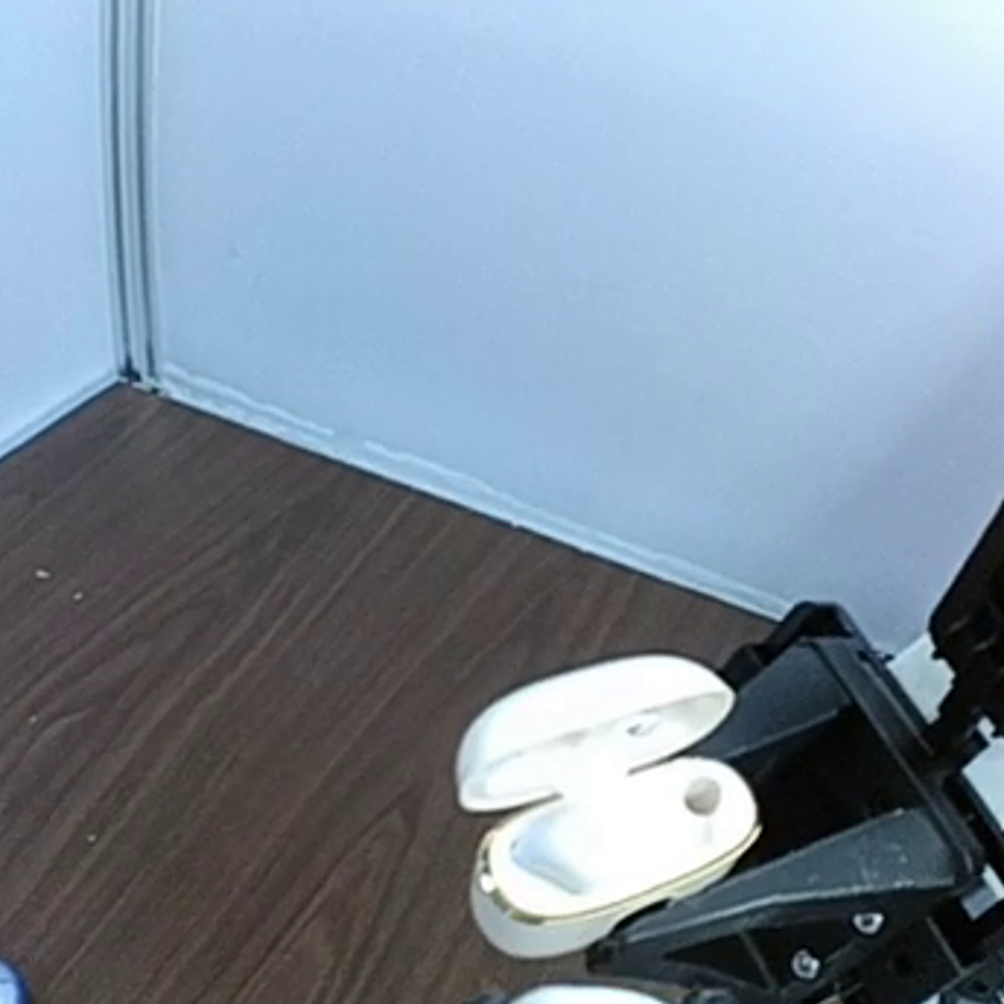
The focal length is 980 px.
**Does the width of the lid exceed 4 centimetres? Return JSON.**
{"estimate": false}

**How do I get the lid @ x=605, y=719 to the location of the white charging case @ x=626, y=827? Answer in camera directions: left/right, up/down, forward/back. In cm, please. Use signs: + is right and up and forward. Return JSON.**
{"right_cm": 0, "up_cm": -2, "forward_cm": 0}

